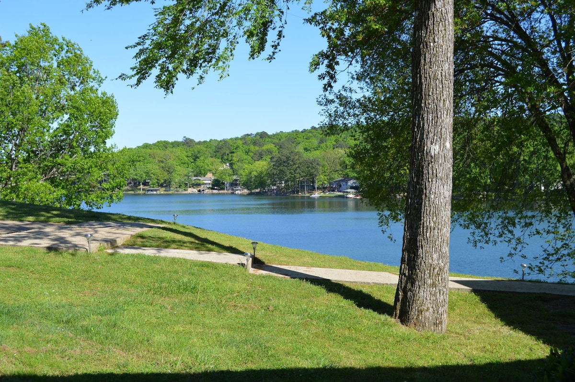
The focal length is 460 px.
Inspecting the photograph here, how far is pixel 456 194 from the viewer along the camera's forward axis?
14.9 meters

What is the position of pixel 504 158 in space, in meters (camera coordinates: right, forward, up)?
(5.82, 12.23, 0.88)

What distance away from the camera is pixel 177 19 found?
9.89 metres

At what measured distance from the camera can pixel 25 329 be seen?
5316 millimetres

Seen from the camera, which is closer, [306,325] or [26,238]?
[306,325]

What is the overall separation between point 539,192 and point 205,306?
9.90 meters

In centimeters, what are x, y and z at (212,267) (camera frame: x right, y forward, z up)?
(-156, 959, -161)

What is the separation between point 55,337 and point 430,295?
5.13 m

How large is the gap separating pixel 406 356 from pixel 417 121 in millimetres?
3496

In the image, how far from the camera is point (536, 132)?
11586 mm

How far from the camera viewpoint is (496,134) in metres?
11.9

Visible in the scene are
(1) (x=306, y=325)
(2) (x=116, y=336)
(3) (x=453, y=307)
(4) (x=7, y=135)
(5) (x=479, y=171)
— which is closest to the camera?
(2) (x=116, y=336)

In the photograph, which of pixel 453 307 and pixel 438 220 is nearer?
pixel 438 220

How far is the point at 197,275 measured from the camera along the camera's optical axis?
8.78 metres

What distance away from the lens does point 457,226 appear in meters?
40.1

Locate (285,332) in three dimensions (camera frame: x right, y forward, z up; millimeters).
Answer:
(-30, 6305, -1953)

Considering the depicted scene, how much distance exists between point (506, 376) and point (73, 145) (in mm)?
25005

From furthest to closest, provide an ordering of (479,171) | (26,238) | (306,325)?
(479,171) → (26,238) → (306,325)

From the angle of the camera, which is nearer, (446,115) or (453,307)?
(446,115)

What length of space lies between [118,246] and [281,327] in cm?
652

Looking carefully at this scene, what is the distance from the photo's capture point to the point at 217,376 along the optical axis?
4.64 meters

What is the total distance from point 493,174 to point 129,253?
9.95 m

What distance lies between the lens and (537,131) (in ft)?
38.2
